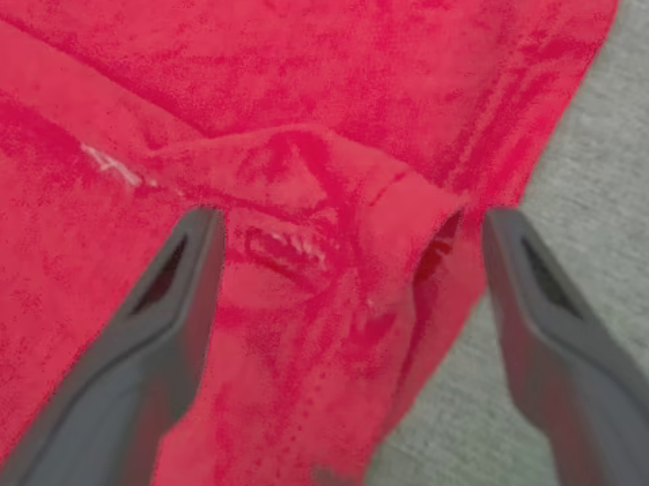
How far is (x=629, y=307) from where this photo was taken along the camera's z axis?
0.14 metres

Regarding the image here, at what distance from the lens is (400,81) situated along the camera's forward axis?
0.15 metres

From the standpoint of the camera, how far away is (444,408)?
0.14 metres

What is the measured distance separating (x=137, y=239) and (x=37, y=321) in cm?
2.7

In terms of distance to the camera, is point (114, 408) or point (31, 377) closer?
point (114, 408)

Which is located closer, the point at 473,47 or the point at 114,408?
the point at 114,408

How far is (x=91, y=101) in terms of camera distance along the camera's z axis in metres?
0.15

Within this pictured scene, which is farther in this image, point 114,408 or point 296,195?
point 296,195

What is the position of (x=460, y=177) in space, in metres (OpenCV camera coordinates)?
(0.029, -0.014, 0.142)

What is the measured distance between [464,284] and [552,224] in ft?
0.08

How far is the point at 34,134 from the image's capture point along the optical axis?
0.15 meters

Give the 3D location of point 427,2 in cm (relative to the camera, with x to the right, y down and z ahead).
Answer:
(2.4, -5.6, 14.9)

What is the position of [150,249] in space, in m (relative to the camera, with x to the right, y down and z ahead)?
(-0.038, 0.001, 0.144)

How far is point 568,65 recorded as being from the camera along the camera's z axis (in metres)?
0.15

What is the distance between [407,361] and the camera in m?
0.14

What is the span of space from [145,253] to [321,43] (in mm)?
62

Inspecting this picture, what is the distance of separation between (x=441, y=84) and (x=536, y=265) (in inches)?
2.52

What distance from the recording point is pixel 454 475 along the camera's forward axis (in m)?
0.13

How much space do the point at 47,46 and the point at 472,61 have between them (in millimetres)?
99

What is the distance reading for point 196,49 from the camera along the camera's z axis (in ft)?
0.50
